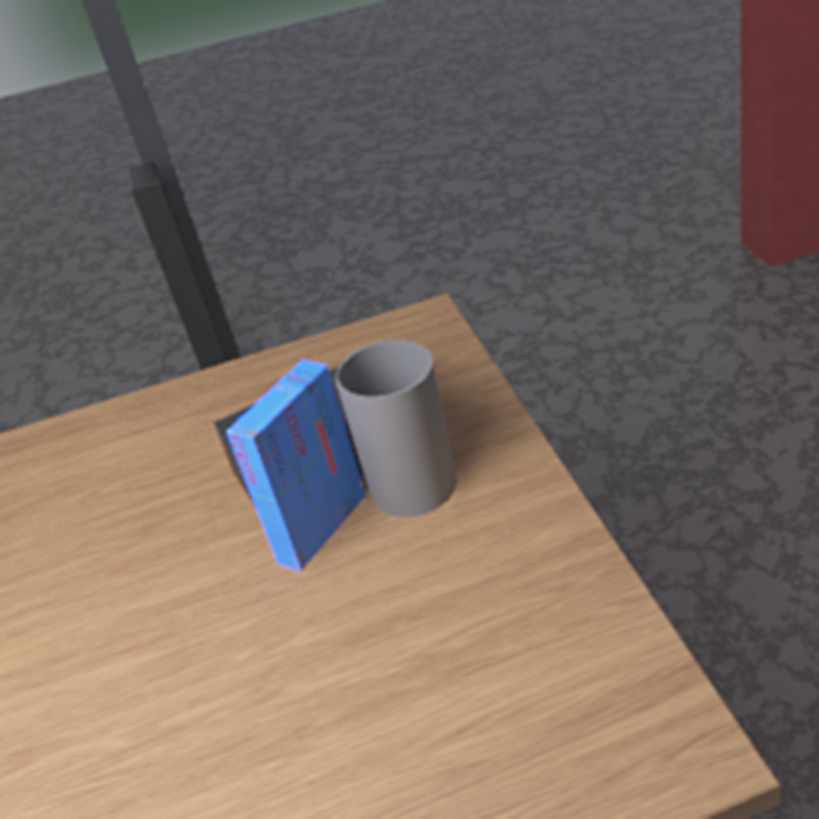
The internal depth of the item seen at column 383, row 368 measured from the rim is 153 millimetres.
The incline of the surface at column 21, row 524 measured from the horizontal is 0 degrees.
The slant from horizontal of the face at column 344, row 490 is 90 degrees.
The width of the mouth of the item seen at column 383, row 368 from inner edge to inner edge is 90 millimetres.
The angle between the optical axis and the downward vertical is 54 degrees.
